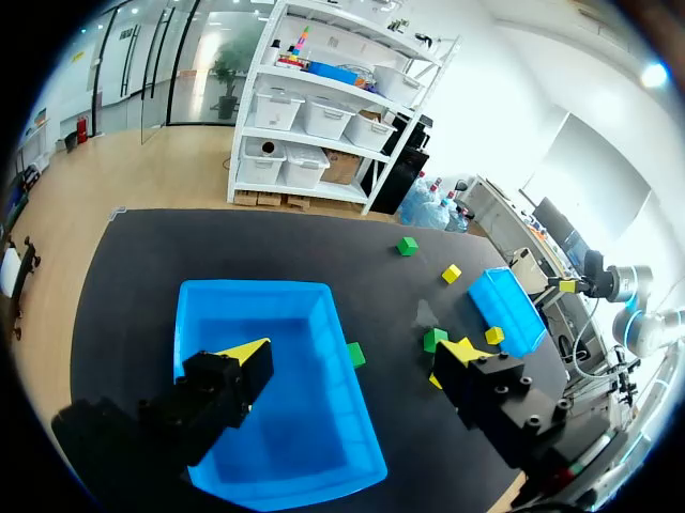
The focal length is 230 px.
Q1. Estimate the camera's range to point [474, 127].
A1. 201.1 cm

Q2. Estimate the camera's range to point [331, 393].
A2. 22.6 cm

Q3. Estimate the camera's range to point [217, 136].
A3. 192.5 cm

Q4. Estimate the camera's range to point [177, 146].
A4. 153.8 cm

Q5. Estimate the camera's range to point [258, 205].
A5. 147.3 cm

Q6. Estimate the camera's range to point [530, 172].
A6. 261.2 cm

